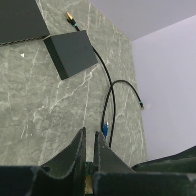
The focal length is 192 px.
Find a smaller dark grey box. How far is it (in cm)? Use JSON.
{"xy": [72, 52], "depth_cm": 47.6}
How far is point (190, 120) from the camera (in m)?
0.772
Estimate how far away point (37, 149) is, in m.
0.368
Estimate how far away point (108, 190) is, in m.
0.032
